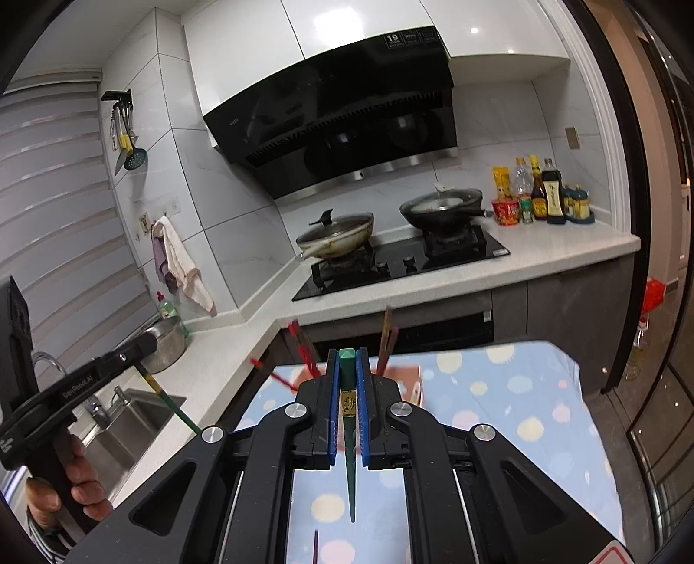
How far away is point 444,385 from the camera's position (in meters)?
0.465

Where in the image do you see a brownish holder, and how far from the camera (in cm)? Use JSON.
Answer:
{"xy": [410, 375], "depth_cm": 35.2}

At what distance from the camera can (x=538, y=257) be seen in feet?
2.113

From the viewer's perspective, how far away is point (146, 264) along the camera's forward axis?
0.899 m

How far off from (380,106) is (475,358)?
86.1cm

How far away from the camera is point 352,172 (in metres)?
1.099

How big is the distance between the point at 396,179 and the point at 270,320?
2.708 ft

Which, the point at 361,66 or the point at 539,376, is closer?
the point at 539,376

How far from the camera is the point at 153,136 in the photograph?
0.653 metres

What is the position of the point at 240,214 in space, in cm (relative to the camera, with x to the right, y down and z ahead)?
(-43.6, -31.4, 99.8)

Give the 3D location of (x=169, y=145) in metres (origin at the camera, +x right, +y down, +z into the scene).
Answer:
(-0.610, -0.498, 0.664)

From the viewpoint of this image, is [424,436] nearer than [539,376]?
Yes

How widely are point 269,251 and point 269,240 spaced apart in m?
0.057

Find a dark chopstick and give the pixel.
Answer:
(315, 542)

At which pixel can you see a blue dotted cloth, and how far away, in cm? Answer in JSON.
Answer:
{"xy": [499, 391], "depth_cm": 39.9}

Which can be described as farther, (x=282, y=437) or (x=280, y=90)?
(x=280, y=90)

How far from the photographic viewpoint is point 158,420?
1.852 ft

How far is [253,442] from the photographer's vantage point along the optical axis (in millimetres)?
61

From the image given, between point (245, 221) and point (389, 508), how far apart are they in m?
1.060

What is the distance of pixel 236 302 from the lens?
0.886 metres
